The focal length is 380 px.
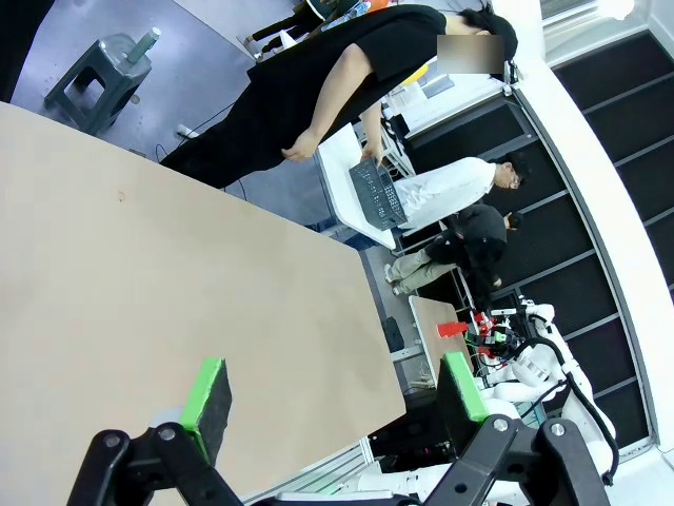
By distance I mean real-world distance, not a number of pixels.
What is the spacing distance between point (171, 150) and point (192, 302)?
1.632 meters

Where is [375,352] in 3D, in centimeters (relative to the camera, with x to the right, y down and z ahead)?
(12.0, 28.5, 113.5)

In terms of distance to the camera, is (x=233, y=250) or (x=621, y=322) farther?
(x=621, y=322)

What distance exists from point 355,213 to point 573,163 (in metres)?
3.124

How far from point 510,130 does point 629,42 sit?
2089 mm

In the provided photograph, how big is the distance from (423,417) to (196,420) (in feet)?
7.083

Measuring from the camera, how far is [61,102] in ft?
4.153

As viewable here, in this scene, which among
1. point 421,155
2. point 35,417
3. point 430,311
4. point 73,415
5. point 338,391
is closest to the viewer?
point 35,417

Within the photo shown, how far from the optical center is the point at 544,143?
361.0 centimetres

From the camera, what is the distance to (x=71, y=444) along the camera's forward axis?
327 mm

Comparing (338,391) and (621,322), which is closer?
(338,391)

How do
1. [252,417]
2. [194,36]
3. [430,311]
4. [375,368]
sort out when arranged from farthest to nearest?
[194,36] > [430,311] > [375,368] > [252,417]

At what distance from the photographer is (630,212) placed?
3.033 metres

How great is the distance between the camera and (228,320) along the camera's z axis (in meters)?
0.657

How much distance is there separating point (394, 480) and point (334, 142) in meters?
1.381

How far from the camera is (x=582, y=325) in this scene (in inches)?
127.41

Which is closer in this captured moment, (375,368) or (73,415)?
(73,415)

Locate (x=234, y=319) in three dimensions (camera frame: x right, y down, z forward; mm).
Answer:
(-184, 111, 672)

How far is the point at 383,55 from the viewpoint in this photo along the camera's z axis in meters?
0.913

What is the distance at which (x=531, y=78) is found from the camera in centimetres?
367.0

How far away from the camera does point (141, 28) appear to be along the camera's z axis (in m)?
1.975

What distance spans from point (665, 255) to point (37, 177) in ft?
14.533

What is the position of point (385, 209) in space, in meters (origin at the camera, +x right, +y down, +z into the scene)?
(0.223, -0.220, 1.682)
